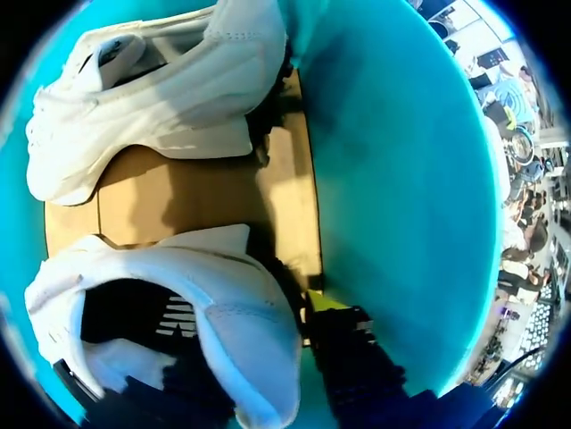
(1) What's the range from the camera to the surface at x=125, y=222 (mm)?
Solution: I'd say 123mm.
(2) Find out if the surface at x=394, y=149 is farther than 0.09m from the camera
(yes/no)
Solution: no
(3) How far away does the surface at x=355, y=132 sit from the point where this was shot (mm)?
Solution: About 91mm from the camera.
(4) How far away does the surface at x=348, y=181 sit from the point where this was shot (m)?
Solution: 0.107m.
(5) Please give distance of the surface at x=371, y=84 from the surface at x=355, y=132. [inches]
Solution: Best guess: 1.2in.
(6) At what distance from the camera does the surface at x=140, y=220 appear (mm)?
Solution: About 126mm.
